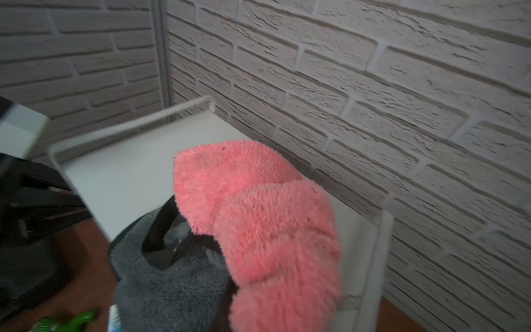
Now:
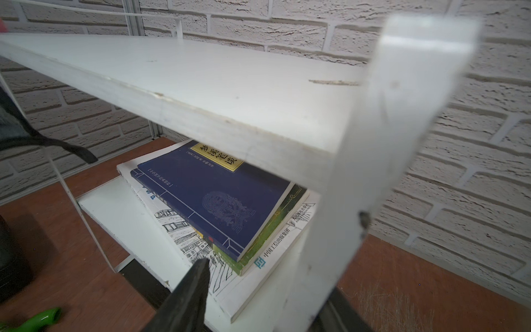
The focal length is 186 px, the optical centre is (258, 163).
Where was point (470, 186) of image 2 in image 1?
[443, 260]
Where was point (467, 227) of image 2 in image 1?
[433, 287]
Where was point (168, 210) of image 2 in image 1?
hidden
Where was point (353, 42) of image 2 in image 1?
[369, 118]
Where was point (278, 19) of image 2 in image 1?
[303, 75]
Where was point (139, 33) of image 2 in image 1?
[163, 37]
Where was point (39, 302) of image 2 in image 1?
[79, 300]
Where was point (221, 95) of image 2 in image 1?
out of view
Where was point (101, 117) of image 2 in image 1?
[122, 116]
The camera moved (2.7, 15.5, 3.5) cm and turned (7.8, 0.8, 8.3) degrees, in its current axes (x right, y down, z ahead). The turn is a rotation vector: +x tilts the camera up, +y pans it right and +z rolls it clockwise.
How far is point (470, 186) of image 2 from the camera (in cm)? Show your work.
Same point in image 1: (443, 260)
Lens distortion: small, but non-square pixels can throw off triangulation
Estimated depth ≈ 36.5 cm
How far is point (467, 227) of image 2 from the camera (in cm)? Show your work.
Same point in image 1: (433, 287)
Lens distortion: small, but non-square pixels can throw off triangulation
Estimated depth ≈ 39.4 cm
